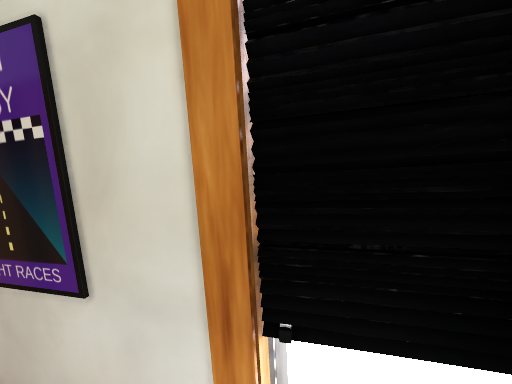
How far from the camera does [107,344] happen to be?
528 mm

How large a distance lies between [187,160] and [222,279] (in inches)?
9.42

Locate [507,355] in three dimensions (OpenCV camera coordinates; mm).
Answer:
(389, 253, 319)

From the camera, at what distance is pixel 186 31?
34.7cm

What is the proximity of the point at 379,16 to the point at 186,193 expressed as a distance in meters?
0.43

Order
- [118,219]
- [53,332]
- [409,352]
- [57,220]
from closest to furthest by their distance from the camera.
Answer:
[409,352] → [118,219] → [57,220] → [53,332]

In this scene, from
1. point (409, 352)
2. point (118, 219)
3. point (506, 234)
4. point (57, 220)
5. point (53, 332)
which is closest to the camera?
point (506, 234)

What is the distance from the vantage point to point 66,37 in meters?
0.43

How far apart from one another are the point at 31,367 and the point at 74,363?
0.633ft

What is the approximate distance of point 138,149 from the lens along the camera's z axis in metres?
0.42

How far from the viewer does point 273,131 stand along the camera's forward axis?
1.194 feet

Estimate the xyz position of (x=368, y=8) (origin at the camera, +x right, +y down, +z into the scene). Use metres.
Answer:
(0.171, -0.279, 0.314)

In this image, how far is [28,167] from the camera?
19.41 inches

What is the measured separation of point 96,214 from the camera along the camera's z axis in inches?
18.78

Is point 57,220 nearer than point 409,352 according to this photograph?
No

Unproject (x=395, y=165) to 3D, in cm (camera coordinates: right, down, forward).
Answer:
(22.6, -4.3, 33.4)

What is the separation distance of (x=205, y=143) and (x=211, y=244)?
0.615 feet

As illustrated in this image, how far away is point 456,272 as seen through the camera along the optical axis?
1.065 ft

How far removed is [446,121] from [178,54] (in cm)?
45.9

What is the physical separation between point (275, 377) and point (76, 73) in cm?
84.1

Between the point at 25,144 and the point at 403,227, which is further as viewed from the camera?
the point at 25,144

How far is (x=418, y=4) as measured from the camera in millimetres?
294

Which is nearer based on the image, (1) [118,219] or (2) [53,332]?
(1) [118,219]
